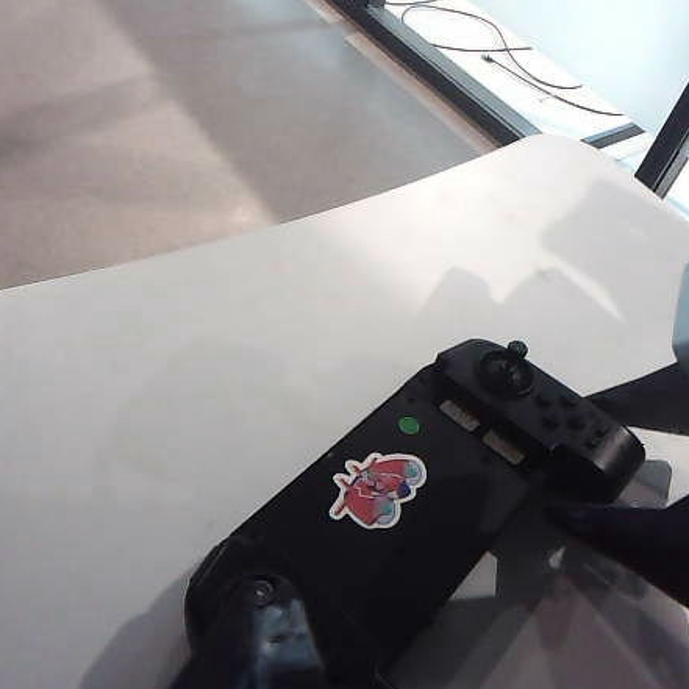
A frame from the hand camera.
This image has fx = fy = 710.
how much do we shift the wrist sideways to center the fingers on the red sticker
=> right 28 mm
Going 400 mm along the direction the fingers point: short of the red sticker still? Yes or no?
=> no
